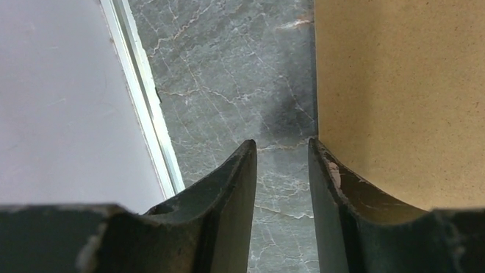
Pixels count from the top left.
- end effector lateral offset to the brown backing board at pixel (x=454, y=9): 5.8 centimeters right
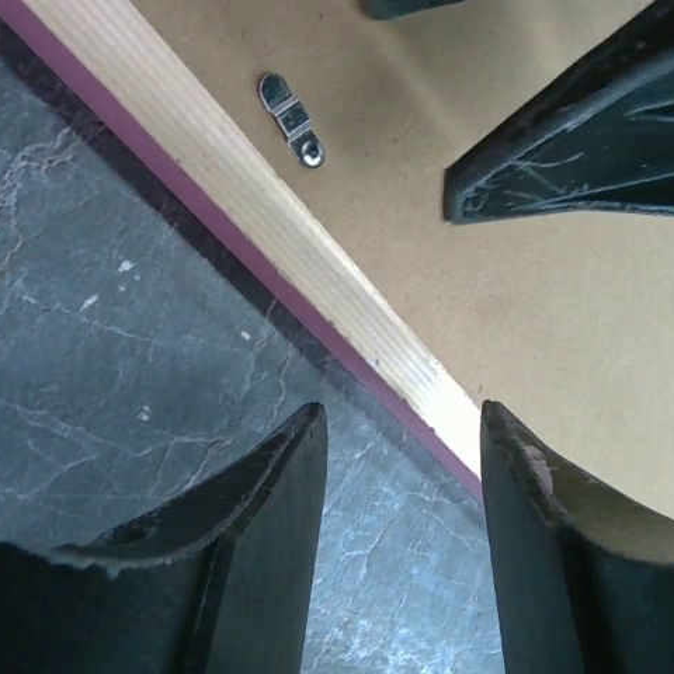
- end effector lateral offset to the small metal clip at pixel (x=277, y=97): 2.8 centimeters left
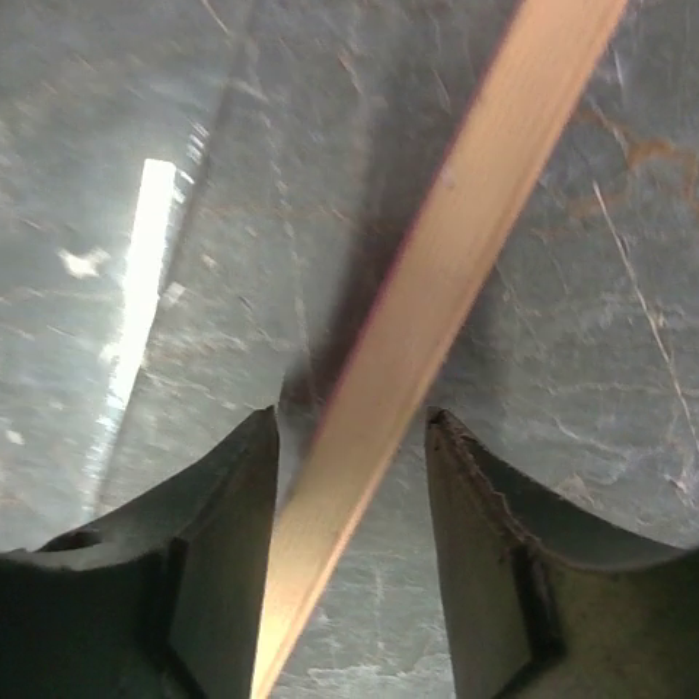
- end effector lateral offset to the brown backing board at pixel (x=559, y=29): 4.4 centimeters right
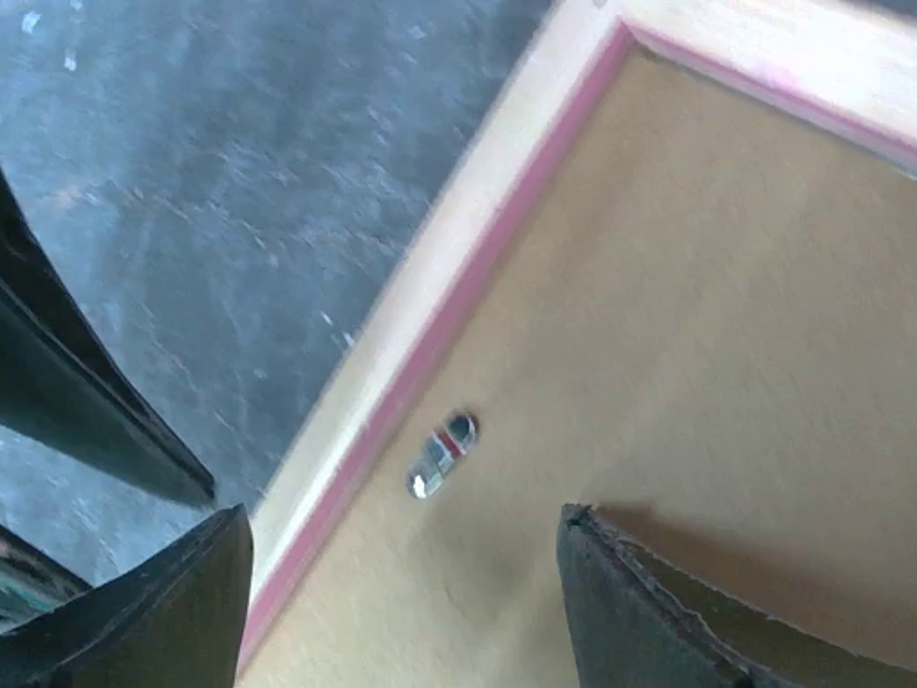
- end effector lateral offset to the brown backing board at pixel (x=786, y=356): 6.8 centimeters right
